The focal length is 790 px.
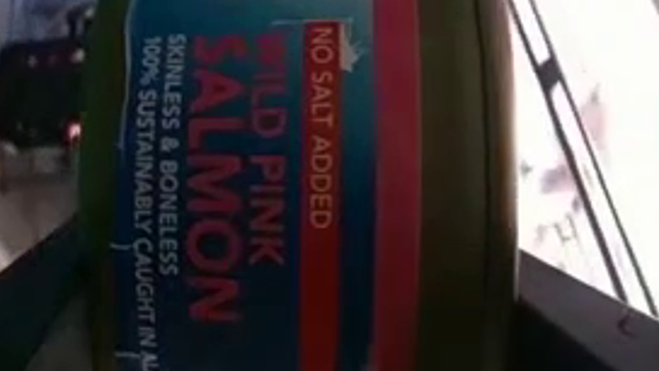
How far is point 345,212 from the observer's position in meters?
0.08

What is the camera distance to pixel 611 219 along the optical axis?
3103 millimetres

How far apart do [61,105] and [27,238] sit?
0.75 metres

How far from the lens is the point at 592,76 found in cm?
355.0

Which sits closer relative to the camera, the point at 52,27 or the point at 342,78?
the point at 342,78

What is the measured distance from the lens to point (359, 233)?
81 mm

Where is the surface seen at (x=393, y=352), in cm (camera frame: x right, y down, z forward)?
(0.6, 1.7, 8.5)

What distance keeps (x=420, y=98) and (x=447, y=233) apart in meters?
0.01

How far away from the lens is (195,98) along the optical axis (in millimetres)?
81

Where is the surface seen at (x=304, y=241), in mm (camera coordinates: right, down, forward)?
(-3, 5, 81)

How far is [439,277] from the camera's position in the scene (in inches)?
3.25

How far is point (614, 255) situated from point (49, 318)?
3184 mm

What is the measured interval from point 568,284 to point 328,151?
0.03 m

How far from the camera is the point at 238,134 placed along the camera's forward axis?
0.08 metres

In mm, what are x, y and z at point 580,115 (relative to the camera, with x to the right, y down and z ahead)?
(993, -292, 3371)

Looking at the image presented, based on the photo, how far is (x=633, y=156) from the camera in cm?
328.0

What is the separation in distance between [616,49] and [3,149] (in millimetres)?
2608

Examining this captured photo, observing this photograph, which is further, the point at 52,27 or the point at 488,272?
the point at 52,27

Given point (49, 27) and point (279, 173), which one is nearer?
point (279, 173)

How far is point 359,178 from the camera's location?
81mm
